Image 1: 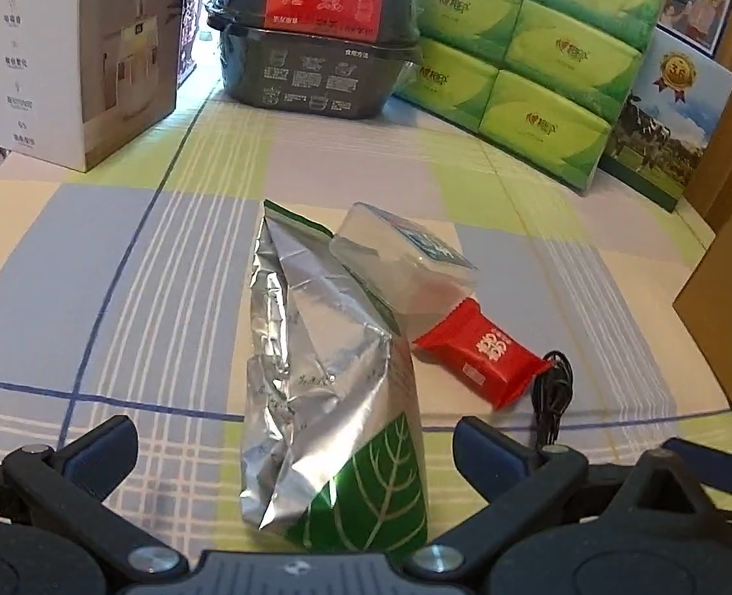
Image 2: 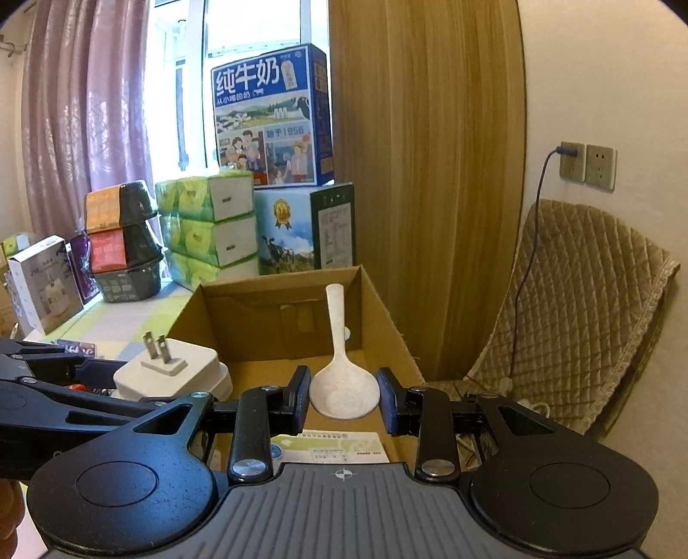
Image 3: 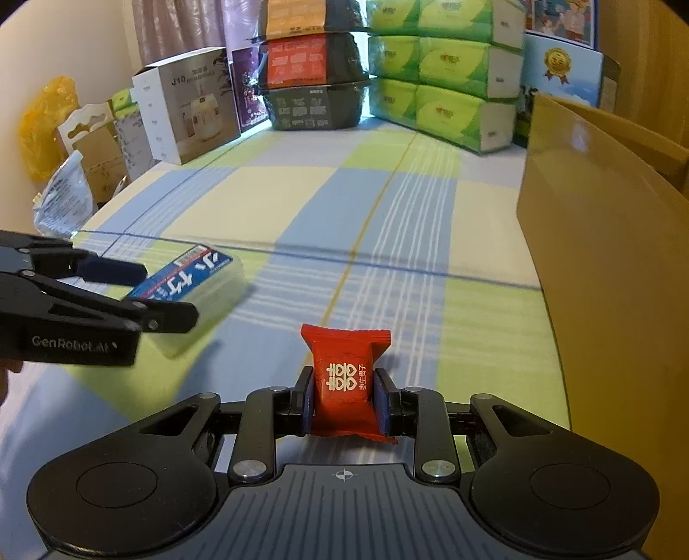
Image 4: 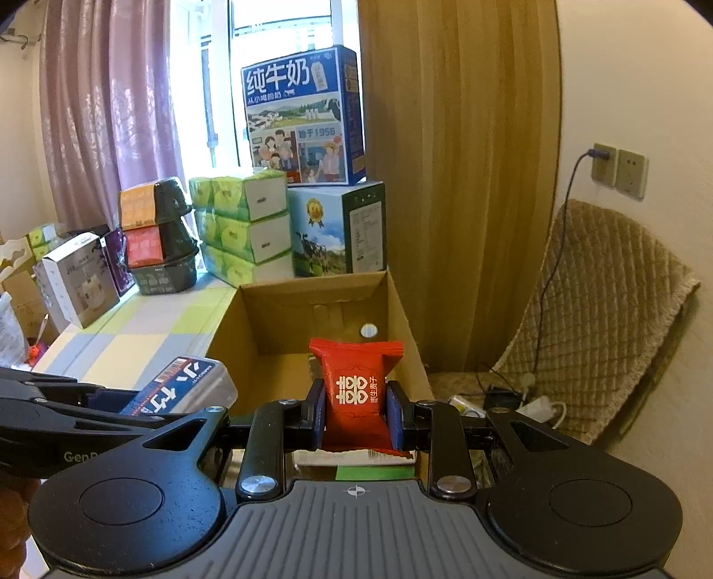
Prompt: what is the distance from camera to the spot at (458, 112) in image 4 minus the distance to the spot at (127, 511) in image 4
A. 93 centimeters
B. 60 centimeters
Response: B

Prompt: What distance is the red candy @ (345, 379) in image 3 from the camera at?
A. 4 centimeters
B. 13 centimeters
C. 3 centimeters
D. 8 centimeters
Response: B

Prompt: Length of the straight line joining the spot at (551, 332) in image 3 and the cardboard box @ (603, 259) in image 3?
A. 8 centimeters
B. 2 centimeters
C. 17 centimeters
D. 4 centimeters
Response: A

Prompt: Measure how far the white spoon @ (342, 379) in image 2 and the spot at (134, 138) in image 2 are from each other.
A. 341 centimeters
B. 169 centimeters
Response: B

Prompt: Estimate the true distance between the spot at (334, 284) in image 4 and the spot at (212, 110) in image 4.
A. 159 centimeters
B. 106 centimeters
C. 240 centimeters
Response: A

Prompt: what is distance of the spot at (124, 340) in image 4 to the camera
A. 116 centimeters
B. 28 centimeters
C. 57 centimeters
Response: C

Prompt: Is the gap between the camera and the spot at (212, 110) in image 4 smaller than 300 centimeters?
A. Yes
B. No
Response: A

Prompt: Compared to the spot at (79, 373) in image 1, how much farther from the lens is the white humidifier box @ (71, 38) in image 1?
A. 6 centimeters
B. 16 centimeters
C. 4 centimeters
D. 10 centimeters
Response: C

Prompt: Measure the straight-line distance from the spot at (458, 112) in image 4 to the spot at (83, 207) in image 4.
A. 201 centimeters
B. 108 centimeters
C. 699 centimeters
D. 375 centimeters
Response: A

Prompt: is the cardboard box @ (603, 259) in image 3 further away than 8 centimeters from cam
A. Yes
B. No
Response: A

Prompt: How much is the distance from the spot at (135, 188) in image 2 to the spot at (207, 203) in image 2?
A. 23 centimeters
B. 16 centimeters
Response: A

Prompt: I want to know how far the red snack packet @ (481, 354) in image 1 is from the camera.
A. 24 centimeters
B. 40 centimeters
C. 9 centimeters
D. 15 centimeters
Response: A

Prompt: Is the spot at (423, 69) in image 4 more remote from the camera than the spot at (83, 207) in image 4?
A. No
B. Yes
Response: A

